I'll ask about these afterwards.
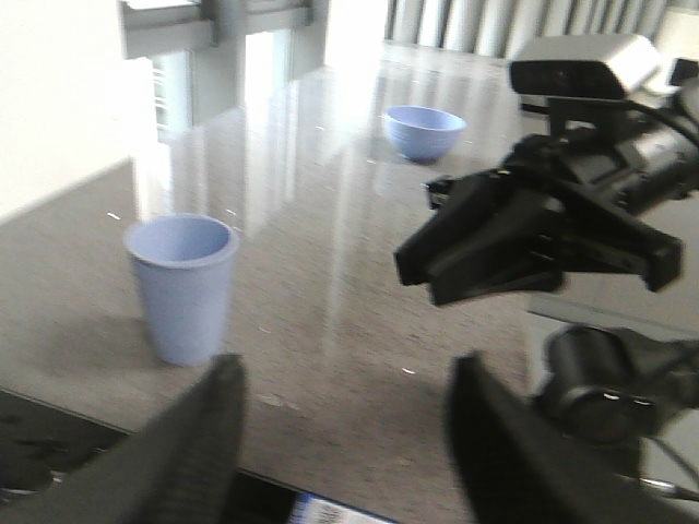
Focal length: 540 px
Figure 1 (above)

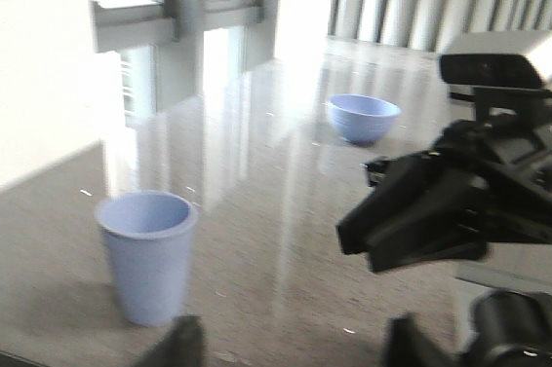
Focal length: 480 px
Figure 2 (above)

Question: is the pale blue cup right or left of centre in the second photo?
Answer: left

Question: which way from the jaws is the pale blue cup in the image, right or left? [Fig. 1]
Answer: left

